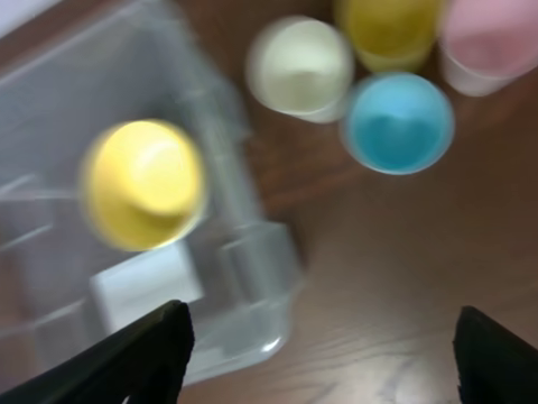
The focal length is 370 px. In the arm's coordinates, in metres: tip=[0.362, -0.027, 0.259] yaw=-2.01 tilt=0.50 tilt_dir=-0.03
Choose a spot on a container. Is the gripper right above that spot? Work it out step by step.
Container: at (126, 72)
Where the gripper would land: (378, 244)
Error right in the picture ~ -0.223 m
Error up in the picture ~ 0.157 m
Picture right, in the arm's axes = (cos(yaw), sin(yaw)) = (cos(-2.01), sin(-2.01)) = (-0.425, -0.905)
Picture up, in the arm's axes = (-sin(yaw), cos(yaw)) = (0.905, -0.425)
Move = error right * picture right + error up * picture up = -0.223 * (-0.425, -0.905) + 0.157 * (0.905, -0.425) = (0.237, 0.135) m
New position = tip + move = (0.362, -0.027) + (0.237, 0.135) = (0.599, 0.108) m
Distance to move = sqrt(0.237**2 + 0.135**2) = 0.273 m
Lined up (within 0.02 m)? 0.273 >= 0.02, so no
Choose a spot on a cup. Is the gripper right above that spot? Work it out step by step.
Cup: at (397, 130)
Where the gripper would land: (378, 244)
Error right in the picture ~ 0.019 m
Error up in the picture ~ 0.098 m
Picture right, in the arm's axes = (cos(yaw), sin(yaw)) = (cos(-2.01), sin(-2.01)) = (-0.425, -0.905)
Picture up, in the arm's axes = (-sin(yaw), cos(yaw)) = (0.905, -0.425)
Move = error right * picture right + error up * picture up = 0.019 * (-0.425, -0.905) + 0.098 * (0.905, -0.425) = (0.081, -0.059) m
New position = tip + move = (0.362, -0.027) + (0.081, -0.059) = (0.443, -0.086) m
Distance to move = sqrt(0.081**2 + (-0.059)**2) = 0.100 m
Lined up (within 0.02 m)? 0.100 >= 0.02, so no
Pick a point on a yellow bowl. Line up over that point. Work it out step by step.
Yellow bowl: at (144, 170)
Where the gripper would land: (378, 244)
Error right in the picture ~ -0.235 m
Error up in the picture ~ 0.073 m
Picture right, in the arm's axes = (cos(yaw), sin(yaw)) = (cos(-2.01), sin(-2.01)) = (-0.425, -0.905)
Picture up, in the arm's axes = (-sin(yaw), cos(yaw)) = (0.905, -0.425)
Move = error right * picture right + error up * picture up = -0.235 * (-0.425, -0.905) + 0.073 * (0.905, -0.425) = (0.166, 0.182) m
New position = tip + move = (0.362, -0.027) + (0.166, 0.182) = (0.528, 0.155) m
Distance to move = sqrt(0.166**2 + 0.182**2) = 0.246 m
Lined up already (within 0.02 m)? 0.246 >= 0.02, so no
